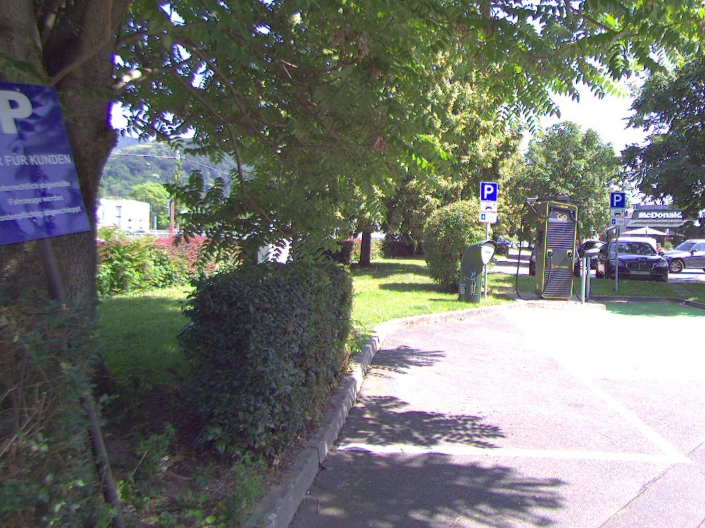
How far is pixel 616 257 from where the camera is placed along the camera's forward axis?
16.4 metres

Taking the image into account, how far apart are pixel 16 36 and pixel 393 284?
10886 mm

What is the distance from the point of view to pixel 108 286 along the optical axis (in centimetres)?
1125

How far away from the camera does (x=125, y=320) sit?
804cm

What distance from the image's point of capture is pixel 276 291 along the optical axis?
3255 millimetres

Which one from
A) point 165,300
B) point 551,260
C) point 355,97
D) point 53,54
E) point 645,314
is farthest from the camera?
point 551,260

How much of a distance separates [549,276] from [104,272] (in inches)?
368

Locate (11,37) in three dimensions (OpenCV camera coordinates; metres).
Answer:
(-1.75, -1.14, 3.07)

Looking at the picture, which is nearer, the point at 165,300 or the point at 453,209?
the point at 165,300

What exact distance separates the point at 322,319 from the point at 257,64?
6.91 ft

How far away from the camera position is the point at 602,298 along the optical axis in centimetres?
1323

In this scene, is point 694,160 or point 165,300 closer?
point 165,300

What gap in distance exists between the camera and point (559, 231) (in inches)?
478

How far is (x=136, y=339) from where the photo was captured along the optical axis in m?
6.73

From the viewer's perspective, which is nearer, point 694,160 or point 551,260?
point 551,260

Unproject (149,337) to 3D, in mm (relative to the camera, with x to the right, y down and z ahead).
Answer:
(-2345, 825, 6807)

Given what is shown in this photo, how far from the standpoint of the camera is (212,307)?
312 centimetres

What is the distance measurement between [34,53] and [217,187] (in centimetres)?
304

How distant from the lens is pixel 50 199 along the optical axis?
2.44 meters

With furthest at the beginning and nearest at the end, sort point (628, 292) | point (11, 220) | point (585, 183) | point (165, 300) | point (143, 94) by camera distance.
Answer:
point (585, 183) → point (628, 292) → point (165, 300) → point (143, 94) → point (11, 220)

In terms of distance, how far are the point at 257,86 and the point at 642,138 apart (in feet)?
55.1

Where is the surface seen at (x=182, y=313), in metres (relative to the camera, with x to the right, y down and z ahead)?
(-0.93, 0.27, 3.19)

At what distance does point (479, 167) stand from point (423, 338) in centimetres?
1042
